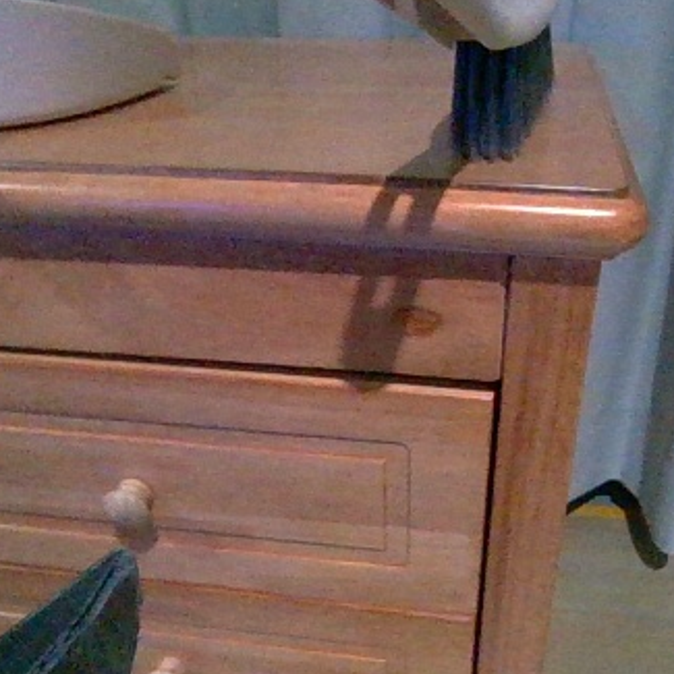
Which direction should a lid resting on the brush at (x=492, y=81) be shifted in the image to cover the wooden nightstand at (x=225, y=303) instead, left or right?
left
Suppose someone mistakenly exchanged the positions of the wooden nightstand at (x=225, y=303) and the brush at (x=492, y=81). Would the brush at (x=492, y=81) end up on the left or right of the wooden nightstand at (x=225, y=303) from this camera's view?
left
